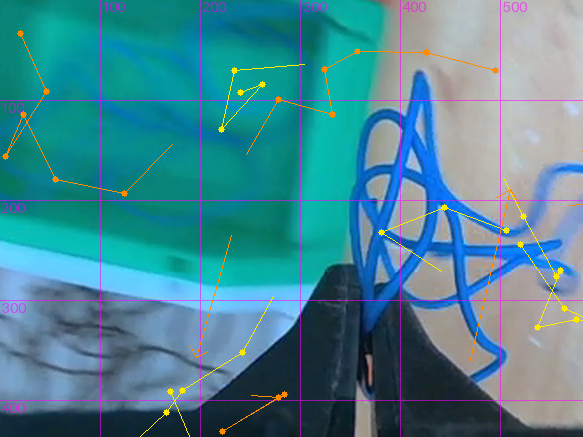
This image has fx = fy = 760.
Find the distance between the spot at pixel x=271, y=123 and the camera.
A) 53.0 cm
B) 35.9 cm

B

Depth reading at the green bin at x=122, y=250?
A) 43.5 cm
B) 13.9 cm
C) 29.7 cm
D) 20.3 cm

C

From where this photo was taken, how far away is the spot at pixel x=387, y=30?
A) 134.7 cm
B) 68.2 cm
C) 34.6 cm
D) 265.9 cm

C

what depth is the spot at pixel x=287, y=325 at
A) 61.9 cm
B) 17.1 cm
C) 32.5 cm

C

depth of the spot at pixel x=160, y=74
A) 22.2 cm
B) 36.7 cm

B

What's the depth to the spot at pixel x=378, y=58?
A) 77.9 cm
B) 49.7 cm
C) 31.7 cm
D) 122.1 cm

C

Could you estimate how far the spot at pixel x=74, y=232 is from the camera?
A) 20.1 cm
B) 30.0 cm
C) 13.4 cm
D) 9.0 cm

B

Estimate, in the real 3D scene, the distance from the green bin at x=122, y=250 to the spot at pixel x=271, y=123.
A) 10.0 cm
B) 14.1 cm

A

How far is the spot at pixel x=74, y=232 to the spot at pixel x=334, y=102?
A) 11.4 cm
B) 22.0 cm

A

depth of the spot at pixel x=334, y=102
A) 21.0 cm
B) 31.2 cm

B

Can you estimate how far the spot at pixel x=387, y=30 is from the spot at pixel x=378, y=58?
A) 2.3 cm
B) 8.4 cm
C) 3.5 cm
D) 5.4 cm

C

